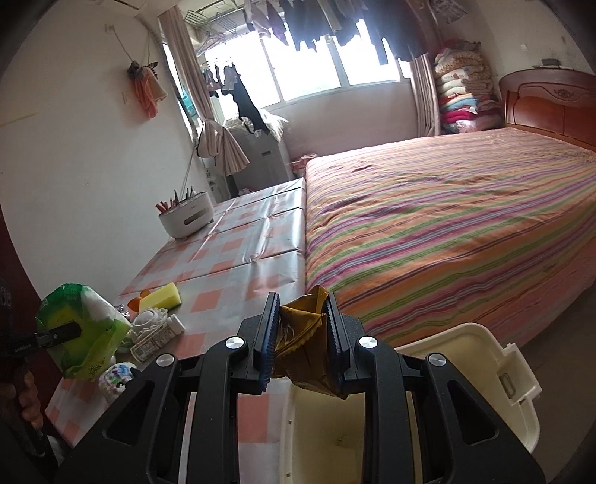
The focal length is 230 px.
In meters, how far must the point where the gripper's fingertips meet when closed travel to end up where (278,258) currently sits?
0.311

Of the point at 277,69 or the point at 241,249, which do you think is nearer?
the point at 241,249

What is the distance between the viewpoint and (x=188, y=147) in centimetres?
145.4

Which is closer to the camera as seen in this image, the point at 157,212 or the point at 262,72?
the point at 157,212

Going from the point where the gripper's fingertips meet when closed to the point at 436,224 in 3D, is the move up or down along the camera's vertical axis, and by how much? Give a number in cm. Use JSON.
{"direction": "up", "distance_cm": 7.0}

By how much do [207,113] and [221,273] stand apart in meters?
1.635

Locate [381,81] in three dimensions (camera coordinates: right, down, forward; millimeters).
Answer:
(981, -1954, 2116)

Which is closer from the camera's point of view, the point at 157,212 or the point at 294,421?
the point at 294,421

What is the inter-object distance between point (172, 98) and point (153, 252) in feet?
3.892

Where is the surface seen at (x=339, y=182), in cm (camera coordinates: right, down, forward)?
(13.8, -21.0, 76.4)

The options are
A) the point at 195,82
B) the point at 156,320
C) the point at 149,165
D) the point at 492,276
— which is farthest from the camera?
the point at 195,82

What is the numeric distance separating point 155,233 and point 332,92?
2.352 metres

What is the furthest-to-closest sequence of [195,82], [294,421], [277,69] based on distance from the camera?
[277,69]
[195,82]
[294,421]

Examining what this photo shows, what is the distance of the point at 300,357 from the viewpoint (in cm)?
9.3

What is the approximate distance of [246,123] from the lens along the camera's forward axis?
174.1 centimetres

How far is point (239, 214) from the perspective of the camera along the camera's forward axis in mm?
806

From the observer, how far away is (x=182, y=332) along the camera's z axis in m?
0.315

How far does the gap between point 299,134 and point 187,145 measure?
1.400 m

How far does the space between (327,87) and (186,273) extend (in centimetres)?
261.8

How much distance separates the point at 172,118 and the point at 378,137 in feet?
7.220

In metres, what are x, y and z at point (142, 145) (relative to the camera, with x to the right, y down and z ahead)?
(-0.864, -0.540, 0.956)

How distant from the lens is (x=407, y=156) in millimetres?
864

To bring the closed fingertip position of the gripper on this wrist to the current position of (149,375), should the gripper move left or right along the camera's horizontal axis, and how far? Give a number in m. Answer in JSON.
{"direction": "left", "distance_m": 0.049}

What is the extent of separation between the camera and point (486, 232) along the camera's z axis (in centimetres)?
28.4

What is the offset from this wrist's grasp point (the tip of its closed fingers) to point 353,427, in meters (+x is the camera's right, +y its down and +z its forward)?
(0.048, 0.131, 0.025)

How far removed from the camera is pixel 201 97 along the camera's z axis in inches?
56.78

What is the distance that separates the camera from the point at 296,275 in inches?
14.77
